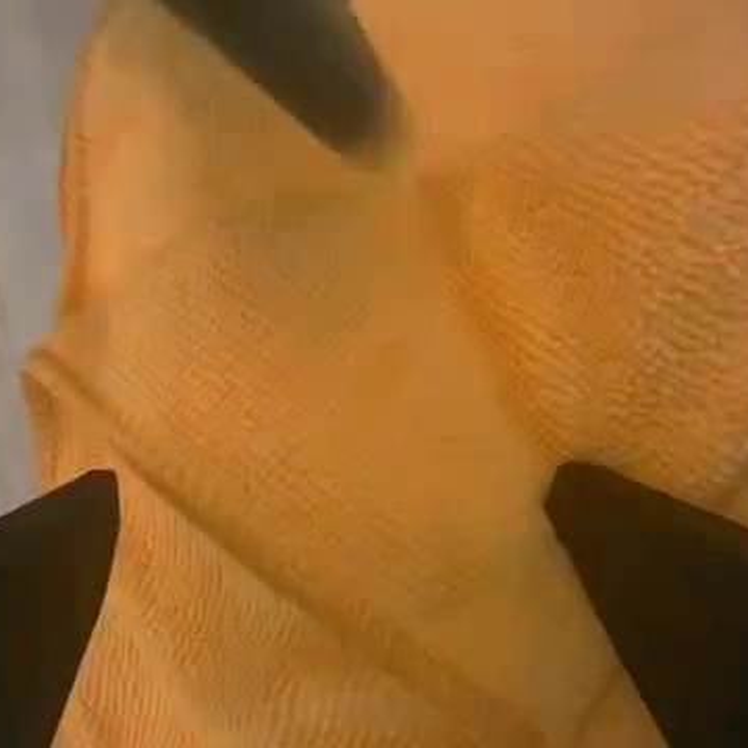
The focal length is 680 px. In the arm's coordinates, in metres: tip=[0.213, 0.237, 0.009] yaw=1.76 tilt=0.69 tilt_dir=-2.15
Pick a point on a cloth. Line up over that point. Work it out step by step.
Cloth: pixel (296, 582)
Where the gripper would land: (354, 491)
Error right in the image ≈ -0.011 m
Error up in the image ≈ -0.015 m
Image right, in the arm's axes = (cos(yaw), sin(yaw)) = (cos(1.76), sin(1.76)) = (-0.188, 0.982)
Image up, in the arm's axes = (-sin(yaw), cos(yaw)) = (-0.982, -0.188)
Move = error right × image right + error up × image up = -0.011 × (-0.188, 0.982) + (-0.015) × (-0.982, -0.188) = (0.017, -0.008) m
Target = tip + move = (0.213, 0.237) + (0.017, -0.008) = (0.230, 0.229) m
Length of the move = √(0.017² + (-0.008)²) = 0.019 m
Lined up before moving (within 0.02 m)? 0.019 < 0.02, so yes
